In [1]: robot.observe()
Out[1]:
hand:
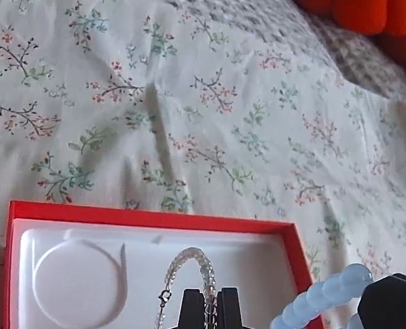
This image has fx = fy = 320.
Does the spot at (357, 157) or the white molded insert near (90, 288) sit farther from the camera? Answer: The spot at (357, 157)
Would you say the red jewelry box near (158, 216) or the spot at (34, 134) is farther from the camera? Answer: The spot at (34, 134)
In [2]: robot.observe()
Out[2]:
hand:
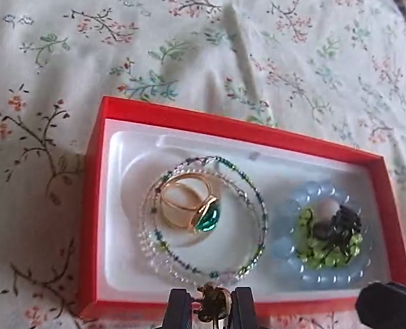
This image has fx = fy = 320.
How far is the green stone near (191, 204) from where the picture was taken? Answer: Around 7.2 in
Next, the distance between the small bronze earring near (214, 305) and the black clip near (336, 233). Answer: Around 3.8 in
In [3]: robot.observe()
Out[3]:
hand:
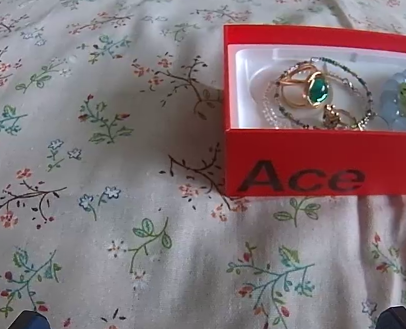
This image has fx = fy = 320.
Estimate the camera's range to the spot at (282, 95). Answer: Around 8.5 in
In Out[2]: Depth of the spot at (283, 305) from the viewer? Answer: Around 6.5 in
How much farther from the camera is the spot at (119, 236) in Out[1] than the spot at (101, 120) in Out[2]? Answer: 1.9 in
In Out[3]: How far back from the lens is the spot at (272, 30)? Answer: Around 9.0 in
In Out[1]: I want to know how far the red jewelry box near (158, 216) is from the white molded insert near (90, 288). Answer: Around 2.2 in
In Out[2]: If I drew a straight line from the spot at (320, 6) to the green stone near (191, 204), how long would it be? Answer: Around 12.8 in
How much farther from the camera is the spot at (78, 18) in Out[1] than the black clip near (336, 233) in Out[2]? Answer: 6.7 in
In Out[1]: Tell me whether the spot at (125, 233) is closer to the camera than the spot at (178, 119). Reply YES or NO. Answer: YES
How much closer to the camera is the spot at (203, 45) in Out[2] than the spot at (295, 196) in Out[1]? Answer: 2.3 in
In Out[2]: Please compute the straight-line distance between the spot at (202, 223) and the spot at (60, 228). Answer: Around 2.9 in
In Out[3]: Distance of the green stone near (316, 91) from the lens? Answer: Around 8.1 in
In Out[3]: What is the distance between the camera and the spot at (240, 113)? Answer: Around 7.9 in
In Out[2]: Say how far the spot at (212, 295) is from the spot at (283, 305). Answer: Around 2.5 in
